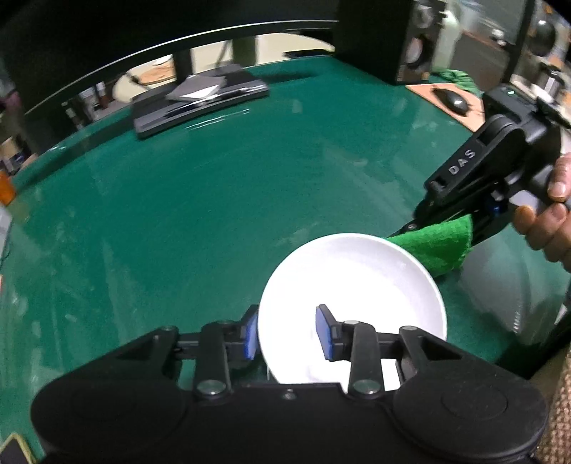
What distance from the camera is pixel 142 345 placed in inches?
3.00

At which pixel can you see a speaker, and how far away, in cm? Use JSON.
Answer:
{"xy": [378, 39], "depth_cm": 39.7}

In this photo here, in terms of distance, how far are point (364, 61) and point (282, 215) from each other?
0.47 m

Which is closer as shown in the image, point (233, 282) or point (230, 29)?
point (233, 282)

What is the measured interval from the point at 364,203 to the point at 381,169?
6.5 cm

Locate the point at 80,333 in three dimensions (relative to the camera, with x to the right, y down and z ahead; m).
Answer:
(-0.186, 0.077, 0.171)

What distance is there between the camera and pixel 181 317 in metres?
0.19

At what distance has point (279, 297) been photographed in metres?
0.14

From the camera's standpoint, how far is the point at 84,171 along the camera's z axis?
0.28 meters

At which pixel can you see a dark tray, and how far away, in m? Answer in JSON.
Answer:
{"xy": [242, 92], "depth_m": 0.359}

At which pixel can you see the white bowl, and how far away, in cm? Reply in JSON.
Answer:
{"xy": [357, 282], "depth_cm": 16.0}

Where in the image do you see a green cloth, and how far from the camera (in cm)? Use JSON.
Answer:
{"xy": [439, 246], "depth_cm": 16.2}

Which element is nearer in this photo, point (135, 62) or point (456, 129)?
point (135, 62)

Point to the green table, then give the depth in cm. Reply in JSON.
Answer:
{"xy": [214, 200], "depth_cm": 25.3}

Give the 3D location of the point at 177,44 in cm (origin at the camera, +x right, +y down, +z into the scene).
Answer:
(-15.8, -28.3, 26.6)

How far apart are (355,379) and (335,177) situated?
9.52 inches

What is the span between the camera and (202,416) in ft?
0.16

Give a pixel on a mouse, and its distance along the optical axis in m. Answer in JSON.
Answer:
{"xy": [453, 102], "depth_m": 0.391}

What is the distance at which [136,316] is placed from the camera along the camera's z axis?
18.6 cm

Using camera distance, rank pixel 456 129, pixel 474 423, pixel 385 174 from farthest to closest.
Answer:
pixel 456 129 > pixel 385 174 > pixel 474 423

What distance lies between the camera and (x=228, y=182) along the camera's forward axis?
26.7 cm

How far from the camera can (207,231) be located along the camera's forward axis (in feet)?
0.77

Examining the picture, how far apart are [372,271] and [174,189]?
0.714 feet
